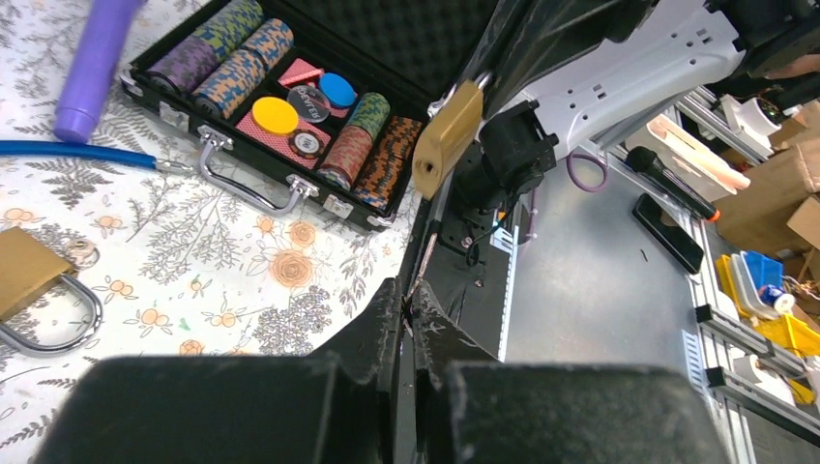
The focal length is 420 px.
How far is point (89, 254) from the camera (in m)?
0.340
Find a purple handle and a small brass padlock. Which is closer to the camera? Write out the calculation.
Purple handle: at (83, 96), depth ≈ 36.8 cm
Small brass padlock: at (35, 270), depth ≈ 30.7 cm
Comparison: 30.7 < 36.8
Closer: small brass padlock
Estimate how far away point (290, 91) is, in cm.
49.2
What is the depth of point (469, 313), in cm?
48.9
